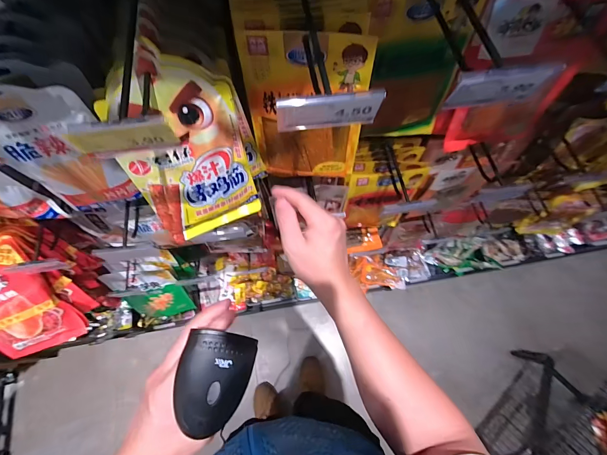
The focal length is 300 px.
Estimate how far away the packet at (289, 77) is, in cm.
45.4
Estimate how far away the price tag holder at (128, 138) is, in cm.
27.5
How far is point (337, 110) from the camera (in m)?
0.287
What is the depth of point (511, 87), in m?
0.292
